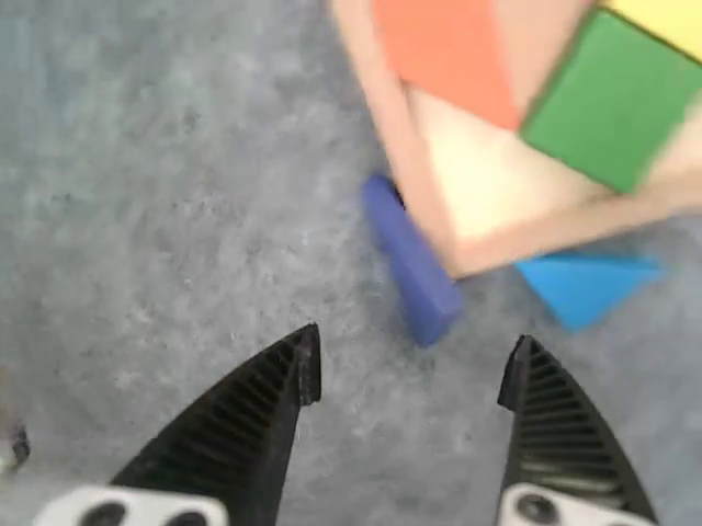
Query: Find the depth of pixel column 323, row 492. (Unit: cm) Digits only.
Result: 22.0
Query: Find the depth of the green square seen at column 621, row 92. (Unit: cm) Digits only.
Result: 13.0
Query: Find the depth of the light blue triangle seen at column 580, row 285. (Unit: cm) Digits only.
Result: 16.3
